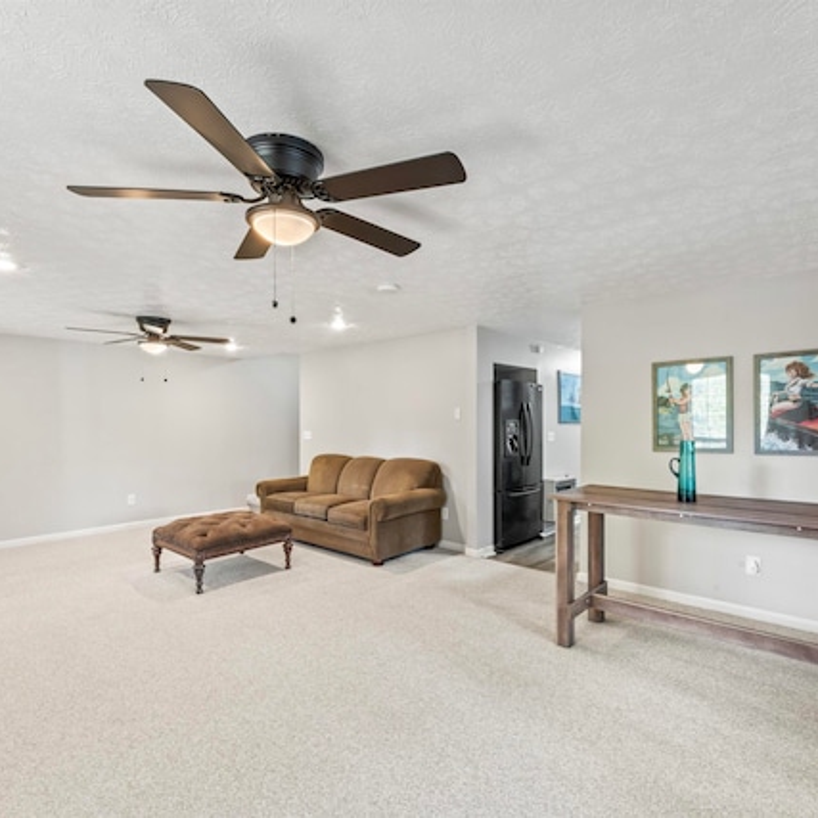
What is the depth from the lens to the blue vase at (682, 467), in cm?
296.9
